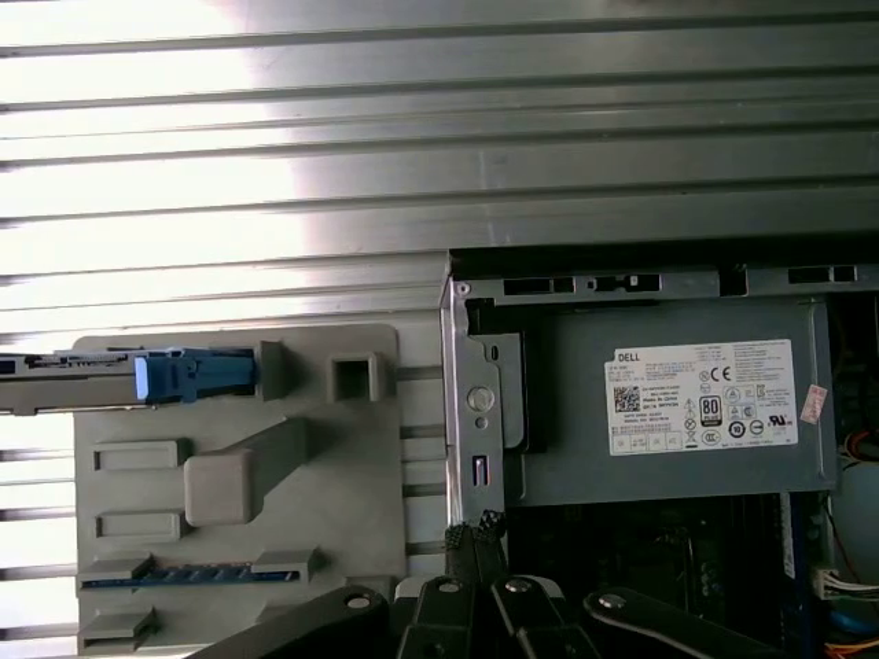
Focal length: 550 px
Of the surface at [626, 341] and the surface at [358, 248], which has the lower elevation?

the surface at [358, 248]

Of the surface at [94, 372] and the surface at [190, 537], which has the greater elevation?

the surface at [94, 372]

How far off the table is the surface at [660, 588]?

approximately 16 millimetres

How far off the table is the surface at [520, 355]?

approximately 166 millimetres

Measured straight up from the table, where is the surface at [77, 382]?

approximately 152 millimetres

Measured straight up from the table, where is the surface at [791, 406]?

approximately 154 millimetres

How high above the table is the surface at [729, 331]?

approximately 154 millimetres

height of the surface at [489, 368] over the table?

approximately 167 millimetres

